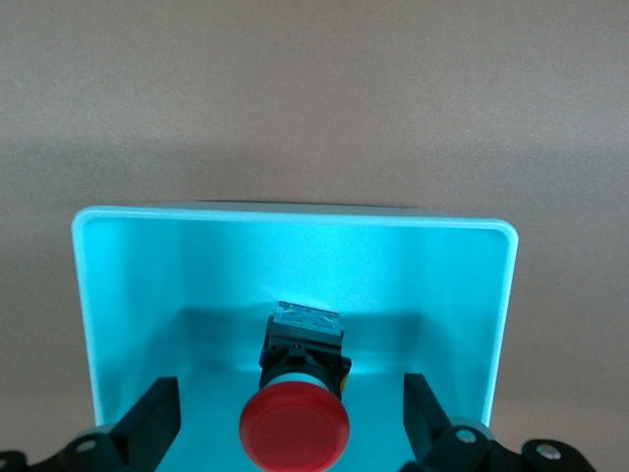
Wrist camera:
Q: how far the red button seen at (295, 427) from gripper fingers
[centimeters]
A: About 4 cm from the red button seen at (295, 427).
